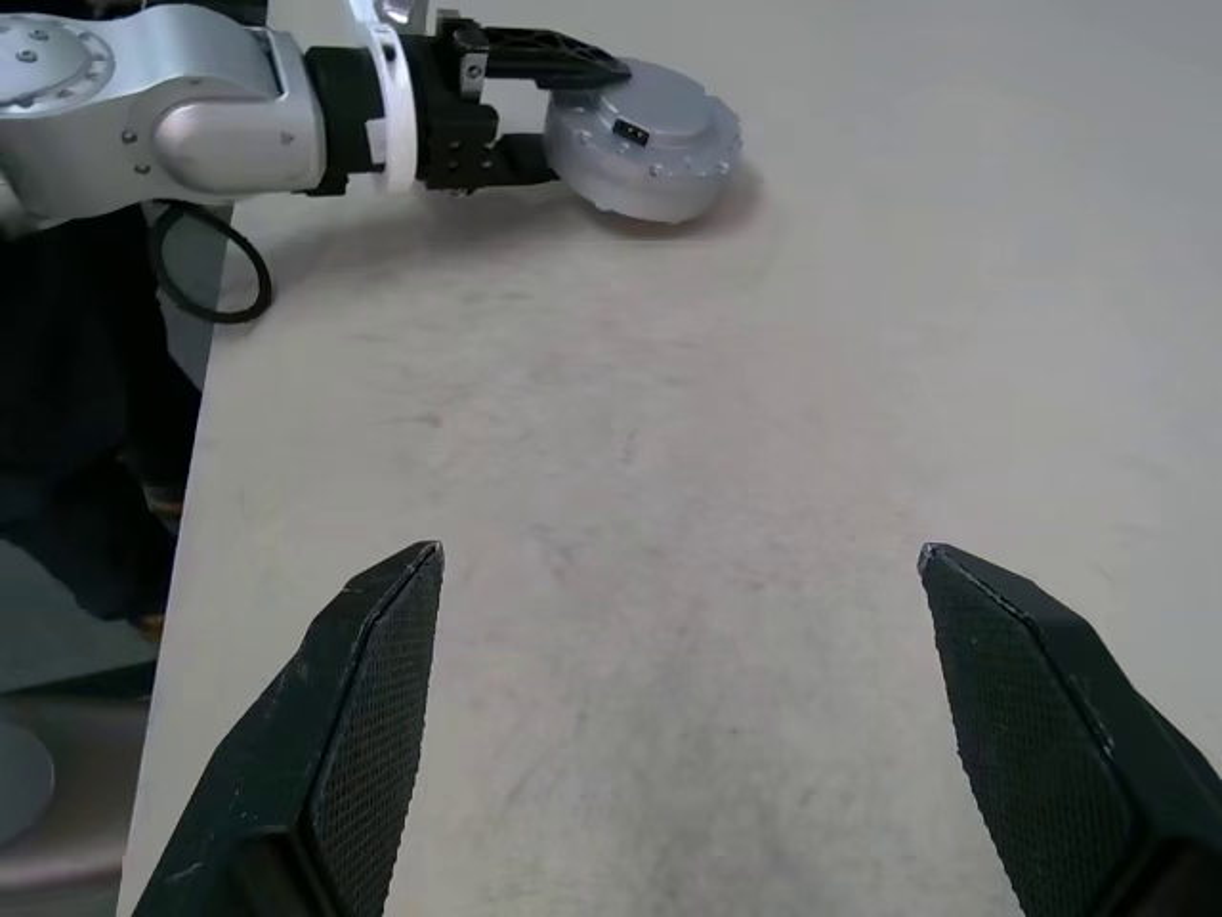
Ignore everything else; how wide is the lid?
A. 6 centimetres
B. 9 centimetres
B
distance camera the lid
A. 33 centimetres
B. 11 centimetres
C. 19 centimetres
A
